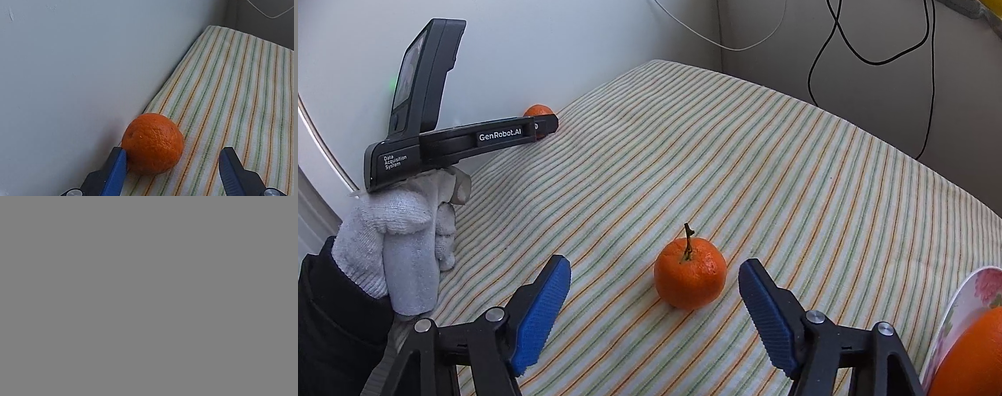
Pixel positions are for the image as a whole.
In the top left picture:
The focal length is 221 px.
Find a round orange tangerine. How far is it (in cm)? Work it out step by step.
Location: (152, 143)
Edges: (143, 113), (162, 173)
Size in pixels = sqrt((162 - 143)^2 + (173 - 113)^2) = 63 px
Real size ≈ 3.7 cm
Distance = focal length * real size / size in pixels = 221 * 3.7 / 63 = 13.0 cm
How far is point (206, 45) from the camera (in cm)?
23.0
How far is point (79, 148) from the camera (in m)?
0.10
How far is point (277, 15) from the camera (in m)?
0.38
